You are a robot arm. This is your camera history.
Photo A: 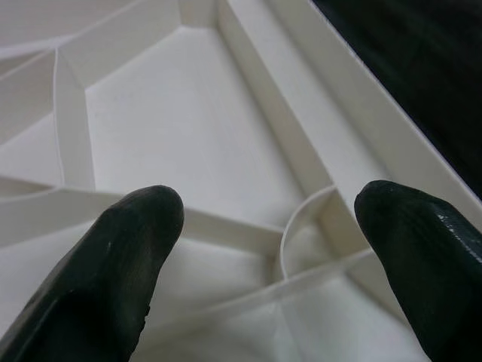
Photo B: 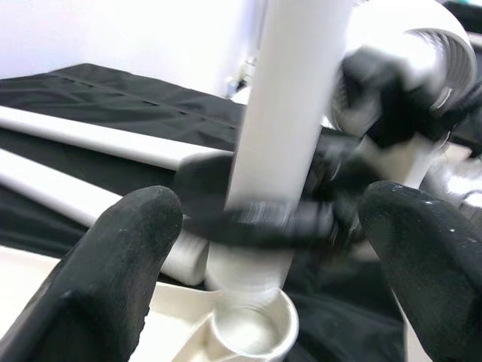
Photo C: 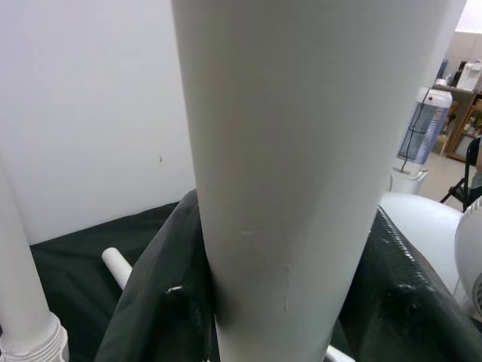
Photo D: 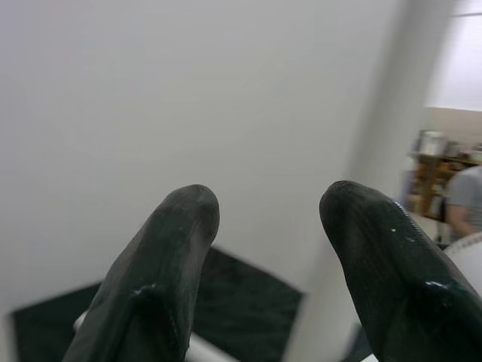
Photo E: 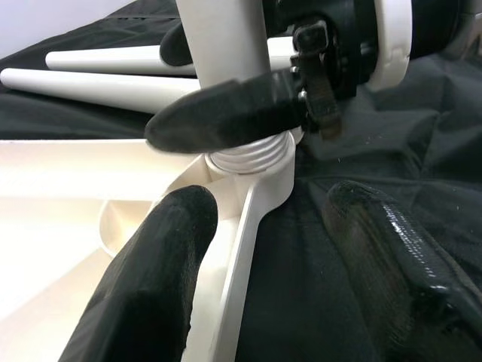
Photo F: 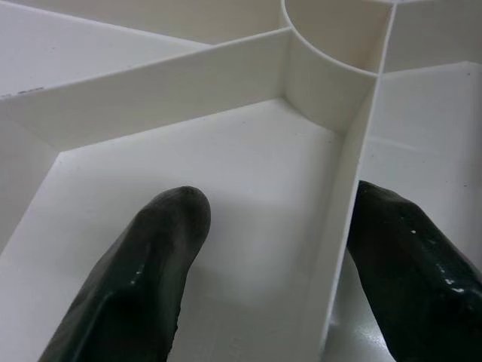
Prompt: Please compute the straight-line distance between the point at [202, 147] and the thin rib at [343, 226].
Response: Roughly 69 millimeters.

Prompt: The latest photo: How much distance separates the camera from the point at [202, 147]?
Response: Looks like 129 millimeters.

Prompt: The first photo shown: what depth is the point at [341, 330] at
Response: About 130 millimeters.

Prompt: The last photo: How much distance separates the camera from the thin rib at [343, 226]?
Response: I'd say 84 millimeters.

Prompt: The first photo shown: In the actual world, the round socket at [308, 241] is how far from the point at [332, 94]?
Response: Approximately 108 millimeters.

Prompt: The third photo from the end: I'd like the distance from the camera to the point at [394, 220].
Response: Roughly 68 millimeters.

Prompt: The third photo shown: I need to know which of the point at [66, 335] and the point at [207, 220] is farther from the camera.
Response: The point at [66, 335], by depth.

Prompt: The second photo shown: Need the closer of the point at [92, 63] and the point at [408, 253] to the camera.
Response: That's the point at [408, 253].

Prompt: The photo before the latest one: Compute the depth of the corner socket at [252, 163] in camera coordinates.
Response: Looks like 172 millimeters.

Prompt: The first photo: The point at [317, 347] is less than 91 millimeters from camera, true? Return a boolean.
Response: false

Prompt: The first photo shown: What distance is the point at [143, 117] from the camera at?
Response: I'd say 205 millimeters.

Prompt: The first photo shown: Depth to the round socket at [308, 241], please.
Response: Maybe 156 millimeters.

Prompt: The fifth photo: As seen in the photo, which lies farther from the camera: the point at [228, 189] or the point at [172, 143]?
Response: The farther one is the point at [228, 189].

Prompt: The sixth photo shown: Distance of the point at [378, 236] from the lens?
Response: I'd say 75 millimeters.

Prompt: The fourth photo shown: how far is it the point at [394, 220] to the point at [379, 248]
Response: Around 8 millimeters.

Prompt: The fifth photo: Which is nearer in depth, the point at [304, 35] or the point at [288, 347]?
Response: The point at [304, 35].

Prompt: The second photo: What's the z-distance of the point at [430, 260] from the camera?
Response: The point at [430, 260] sits about 67 millimeters away.

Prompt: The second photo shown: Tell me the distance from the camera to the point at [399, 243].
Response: Estimated at 78 millimeters.

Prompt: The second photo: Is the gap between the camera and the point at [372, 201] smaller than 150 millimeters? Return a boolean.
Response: true

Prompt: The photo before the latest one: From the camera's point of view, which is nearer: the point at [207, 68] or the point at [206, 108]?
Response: Looks like the point at [206, 108].

